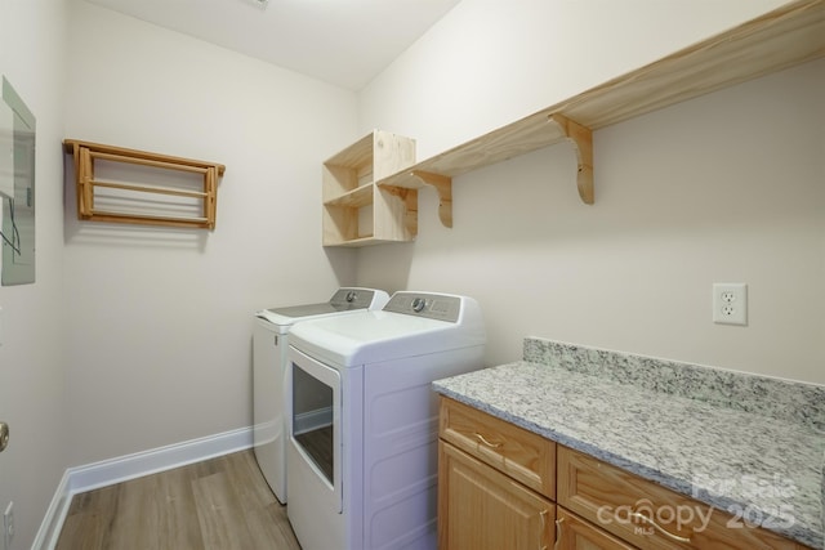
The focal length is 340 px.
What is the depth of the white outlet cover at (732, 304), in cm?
94.8
